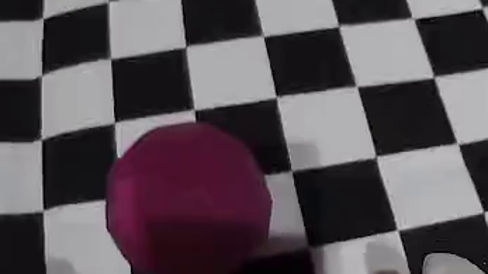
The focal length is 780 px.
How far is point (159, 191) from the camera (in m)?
0.14
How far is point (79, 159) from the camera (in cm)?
17.7
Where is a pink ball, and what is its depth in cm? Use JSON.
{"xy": [189, 201], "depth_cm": 14.3}
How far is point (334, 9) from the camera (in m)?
0.21
